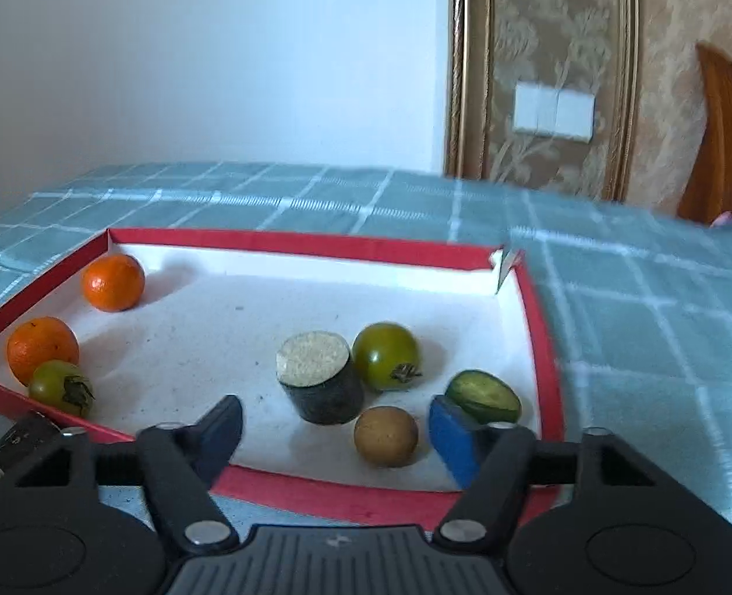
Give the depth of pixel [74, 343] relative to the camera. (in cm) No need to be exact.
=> roughly 20 cm
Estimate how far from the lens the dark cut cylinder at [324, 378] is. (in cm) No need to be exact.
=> roughly 18 cm
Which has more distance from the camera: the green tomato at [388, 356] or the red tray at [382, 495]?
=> the green tomato
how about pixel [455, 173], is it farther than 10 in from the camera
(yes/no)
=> yes
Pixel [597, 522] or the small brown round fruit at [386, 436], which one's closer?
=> pixel [597, 522]
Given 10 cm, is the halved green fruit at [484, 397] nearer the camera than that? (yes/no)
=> no
